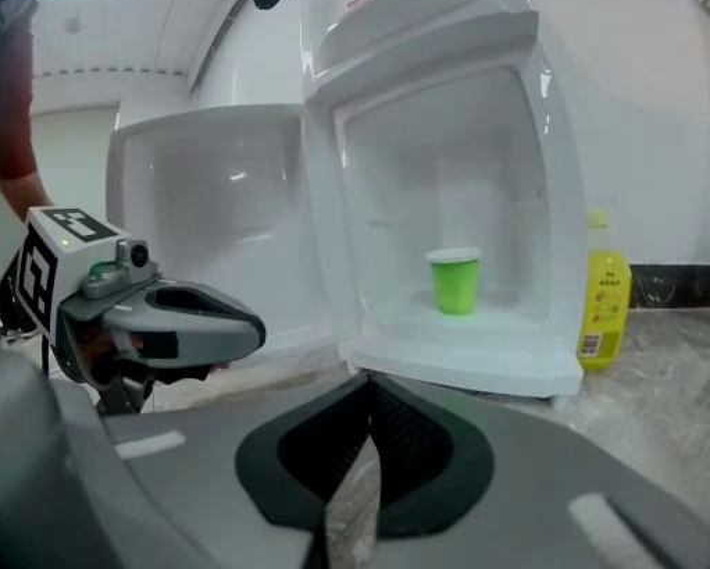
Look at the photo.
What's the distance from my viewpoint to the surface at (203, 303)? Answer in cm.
That's 14.1 centimetres.
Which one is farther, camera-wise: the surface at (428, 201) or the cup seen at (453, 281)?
the surface at (428, 201)
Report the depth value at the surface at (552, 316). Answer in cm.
That's 15.6 centimetres.
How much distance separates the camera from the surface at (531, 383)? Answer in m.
Somewhere near 0.151 metres.
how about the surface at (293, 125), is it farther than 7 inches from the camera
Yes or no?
Yes.
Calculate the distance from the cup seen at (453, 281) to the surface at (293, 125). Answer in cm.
Close to 29.2 centimetres.
